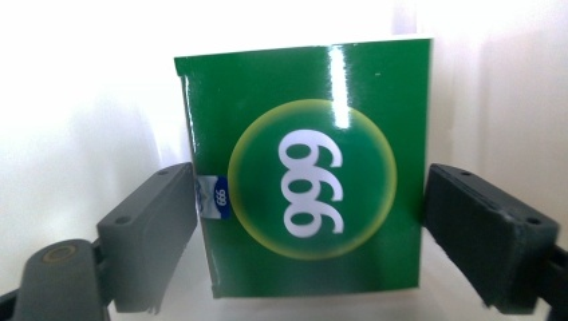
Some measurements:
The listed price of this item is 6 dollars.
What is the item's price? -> 6 dollars
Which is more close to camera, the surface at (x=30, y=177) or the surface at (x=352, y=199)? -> surface at (x=352, y=199)
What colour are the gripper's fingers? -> The gripper's fingers are black.
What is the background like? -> plain and whitish
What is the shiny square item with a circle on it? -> a green box
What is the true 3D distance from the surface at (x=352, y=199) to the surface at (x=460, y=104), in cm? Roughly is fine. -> 11
